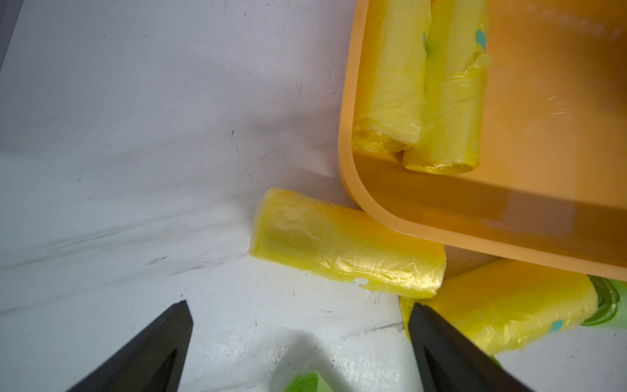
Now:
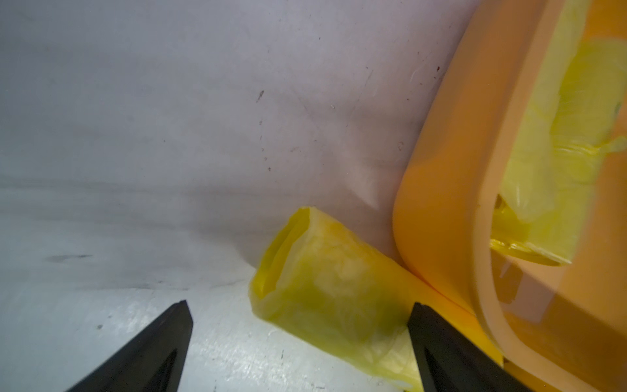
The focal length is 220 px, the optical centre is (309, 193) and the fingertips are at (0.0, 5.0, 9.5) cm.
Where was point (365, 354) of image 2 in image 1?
[322, 263]
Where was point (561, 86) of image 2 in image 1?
[424, 43]
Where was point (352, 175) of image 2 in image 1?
[307, 160]
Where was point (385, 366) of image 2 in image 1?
[339, 268]
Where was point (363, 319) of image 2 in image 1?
[312, 239]
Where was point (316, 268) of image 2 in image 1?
[272, 217]
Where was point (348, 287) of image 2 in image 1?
[295, 223]
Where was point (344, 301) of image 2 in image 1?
[294, 231]
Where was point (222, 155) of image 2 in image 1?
[220, 177]
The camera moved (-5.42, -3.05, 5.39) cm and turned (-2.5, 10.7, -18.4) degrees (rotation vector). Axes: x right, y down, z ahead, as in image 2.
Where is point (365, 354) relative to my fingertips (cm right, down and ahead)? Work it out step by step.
Same point in image 1: (322, 263)
Lens distortion: small
With the camera's turn undone = (322, 263) rotated by (2.5, -10.7, 18.4) degrees = (260, 248)
Disparity in y = 248 - 354 = -106 px
Pixels from centre = 248 - 193 = 55 px
Depth = (focal length · move down - pixels from centre · move ahead) / disparity = (220 · (-3.05) - 55 · 5.39) / (-106) = (-671 - 296.45) / (-106) = -967.45 / (-106) = 9.1 cm
Right of the camera ≈ 2.3 cm
Down from the camera ≈ 6.3 cm
Offset = (right, down, depth) - fingertips = (2.3, 6.3, 9.1) - (0.0, 5.0, 9.5) = (2.3, 1.3, -0.4) cm
Between the fingers? maybe
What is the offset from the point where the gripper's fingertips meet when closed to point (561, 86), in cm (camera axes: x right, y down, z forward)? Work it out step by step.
Same point in image 1: (424, 43)
Lens distortion: small
With the camera's turn undone = (424, 43) rotated by (2.5, -10.7, 18.4) degrees = (417, 79)
Disparity in x = 417 - 561 = -144 px
Pixels from centre = 417 - 309 = 108 px
Depth = (focal length · move right - pixels from centre · move ahead) / disparity = (220 · (-5.42) - 108 · 5.39) / (-144) = (-1192.4 - 582.12) / (-144) = -1774.52 / (-144) = 12.3 cm
Right of the camera ≈ 14.1 cm
Down from the camera ≈ -5.6 cm
Offset = (right, down, depth) - fingertips = (14.1, -5.6, 12.3) - (0.0, 5.0, 9.5) = (14.1, -10.6, 2.8) cm
Between the fingers? no
